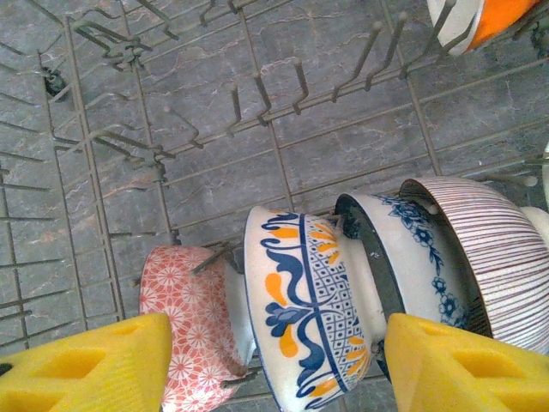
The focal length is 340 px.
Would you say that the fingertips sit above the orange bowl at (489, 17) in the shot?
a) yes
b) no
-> b
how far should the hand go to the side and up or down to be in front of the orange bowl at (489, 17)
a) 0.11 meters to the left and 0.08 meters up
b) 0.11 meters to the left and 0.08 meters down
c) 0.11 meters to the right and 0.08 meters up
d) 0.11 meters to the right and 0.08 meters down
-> c
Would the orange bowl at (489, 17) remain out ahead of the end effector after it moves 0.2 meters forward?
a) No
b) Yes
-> a
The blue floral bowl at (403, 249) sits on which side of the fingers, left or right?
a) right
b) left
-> a
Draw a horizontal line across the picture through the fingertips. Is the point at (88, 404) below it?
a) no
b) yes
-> b
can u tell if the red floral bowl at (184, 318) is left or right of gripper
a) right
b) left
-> b
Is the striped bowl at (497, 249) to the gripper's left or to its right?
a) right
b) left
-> a
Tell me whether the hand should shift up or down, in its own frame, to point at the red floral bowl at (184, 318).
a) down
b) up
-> a
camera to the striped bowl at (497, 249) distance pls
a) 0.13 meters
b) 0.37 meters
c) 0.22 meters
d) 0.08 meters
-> a
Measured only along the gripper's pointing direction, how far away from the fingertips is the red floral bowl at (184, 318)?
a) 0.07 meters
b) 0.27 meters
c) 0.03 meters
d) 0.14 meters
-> a
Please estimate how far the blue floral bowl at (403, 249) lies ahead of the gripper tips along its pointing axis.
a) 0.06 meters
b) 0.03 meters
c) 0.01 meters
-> a
